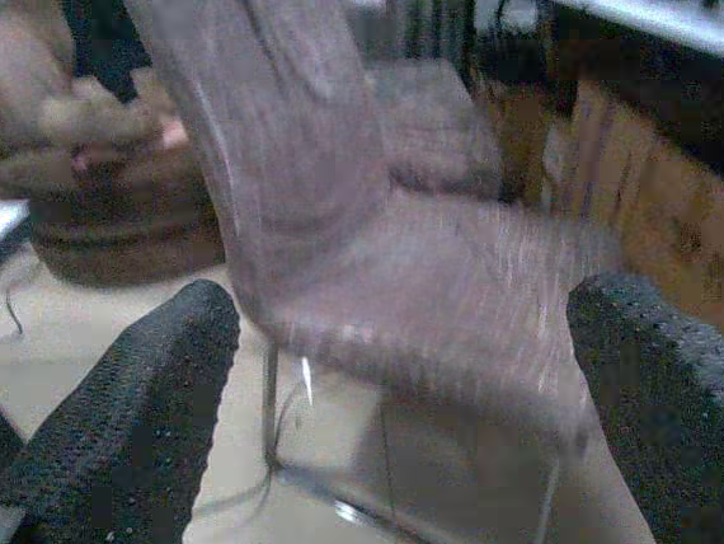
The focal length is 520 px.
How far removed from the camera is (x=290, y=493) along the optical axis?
90.4 centimetres

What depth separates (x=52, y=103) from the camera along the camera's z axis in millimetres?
1033

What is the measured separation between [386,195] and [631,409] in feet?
2.622

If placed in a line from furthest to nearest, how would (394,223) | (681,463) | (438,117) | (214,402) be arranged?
(438,117) → (394,223) → (214,402) → (681,463)

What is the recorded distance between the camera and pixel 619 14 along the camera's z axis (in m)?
0.725

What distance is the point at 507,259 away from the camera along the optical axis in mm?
713

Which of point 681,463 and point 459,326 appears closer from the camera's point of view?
point 681,463

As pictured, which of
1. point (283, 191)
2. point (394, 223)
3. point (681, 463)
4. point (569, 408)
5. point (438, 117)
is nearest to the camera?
point (681, 463)

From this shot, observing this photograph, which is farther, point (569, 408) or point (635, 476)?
point (569, 408)

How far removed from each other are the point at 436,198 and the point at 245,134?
1.241 ft

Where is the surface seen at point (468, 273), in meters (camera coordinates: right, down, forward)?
(0.143, 0.002, 0.696)

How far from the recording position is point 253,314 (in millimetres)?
680

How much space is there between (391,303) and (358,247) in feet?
0.456

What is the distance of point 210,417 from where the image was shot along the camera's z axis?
0.088 metres

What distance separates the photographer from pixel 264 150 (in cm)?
62.2

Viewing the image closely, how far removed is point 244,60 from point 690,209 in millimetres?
639

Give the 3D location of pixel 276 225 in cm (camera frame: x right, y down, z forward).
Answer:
(-10.9, -5.9, 65.1)

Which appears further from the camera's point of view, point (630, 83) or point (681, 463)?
point (630, 83)

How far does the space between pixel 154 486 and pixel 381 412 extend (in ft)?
3.291

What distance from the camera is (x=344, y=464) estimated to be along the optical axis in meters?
0.952

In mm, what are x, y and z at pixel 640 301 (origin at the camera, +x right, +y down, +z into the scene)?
(45, 5, 83)

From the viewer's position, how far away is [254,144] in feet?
1.984

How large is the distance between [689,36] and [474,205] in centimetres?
35.6
